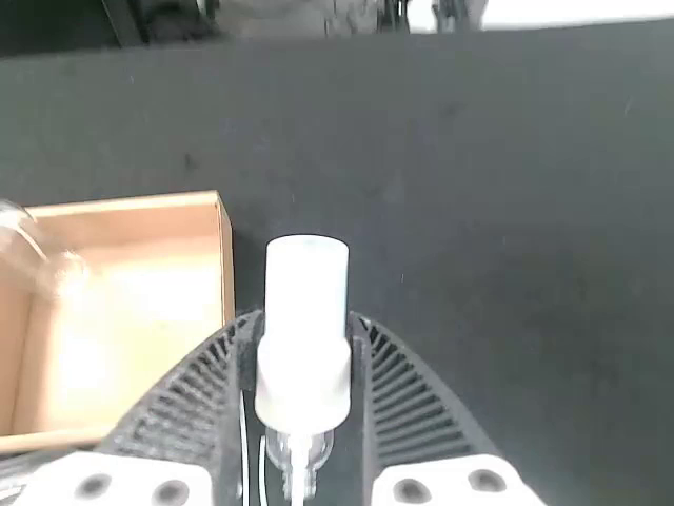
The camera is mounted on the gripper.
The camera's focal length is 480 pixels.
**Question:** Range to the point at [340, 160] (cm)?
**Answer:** 38.8 centimetres.

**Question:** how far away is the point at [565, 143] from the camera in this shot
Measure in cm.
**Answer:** 38.5 centimetres.

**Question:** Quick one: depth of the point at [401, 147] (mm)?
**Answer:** 390 millimetres.

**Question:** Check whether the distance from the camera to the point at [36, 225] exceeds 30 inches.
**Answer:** No.

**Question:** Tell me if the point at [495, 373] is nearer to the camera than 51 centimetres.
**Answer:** Yes.

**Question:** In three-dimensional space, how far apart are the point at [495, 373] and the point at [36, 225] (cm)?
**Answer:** 33.0 centimetres.

